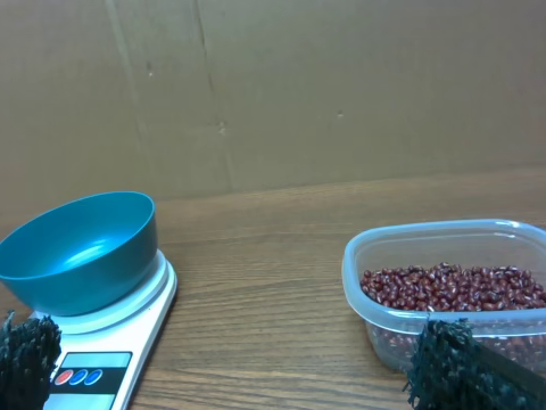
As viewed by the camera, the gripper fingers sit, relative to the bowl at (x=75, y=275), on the right.
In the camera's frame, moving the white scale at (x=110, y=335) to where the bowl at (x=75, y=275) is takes 0.8 inches left, 2.5 inches up and 1.2 inches back.
